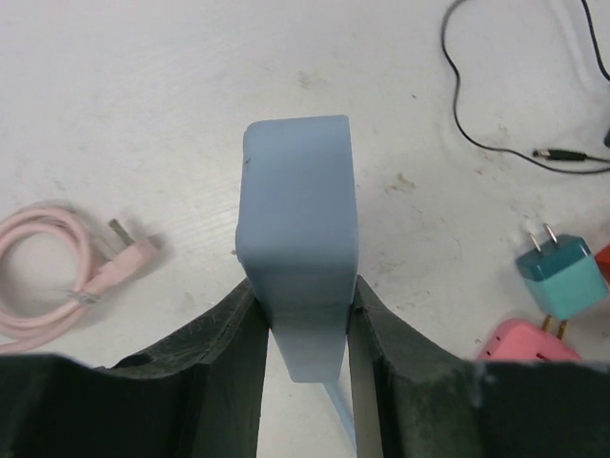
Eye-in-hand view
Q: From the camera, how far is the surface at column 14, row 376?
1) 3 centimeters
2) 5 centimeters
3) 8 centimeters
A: 1
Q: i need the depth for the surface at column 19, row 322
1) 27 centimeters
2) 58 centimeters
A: 1
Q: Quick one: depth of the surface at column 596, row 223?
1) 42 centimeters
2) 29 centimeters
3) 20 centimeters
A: 2
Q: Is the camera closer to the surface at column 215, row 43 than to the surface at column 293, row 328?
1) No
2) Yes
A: 1
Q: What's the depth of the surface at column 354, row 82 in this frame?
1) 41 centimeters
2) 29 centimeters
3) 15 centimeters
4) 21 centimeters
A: 2
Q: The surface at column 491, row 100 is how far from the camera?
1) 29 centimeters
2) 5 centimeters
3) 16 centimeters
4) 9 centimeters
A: 1
